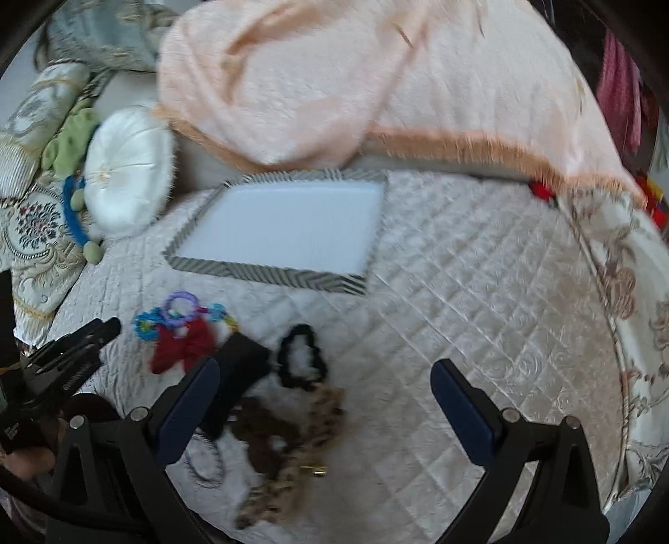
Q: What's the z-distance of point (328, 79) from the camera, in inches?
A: It's roughly 13.9 inches from the lens.
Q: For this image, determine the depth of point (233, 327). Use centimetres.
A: 28.7 centimetres or so.
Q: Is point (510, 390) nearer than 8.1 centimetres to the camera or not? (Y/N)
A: N
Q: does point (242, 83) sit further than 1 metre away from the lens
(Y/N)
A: N
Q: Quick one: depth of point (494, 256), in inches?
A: The depth is 11.2 inches.
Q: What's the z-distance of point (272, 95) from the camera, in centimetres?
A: I'd say 40.3 centimetres.
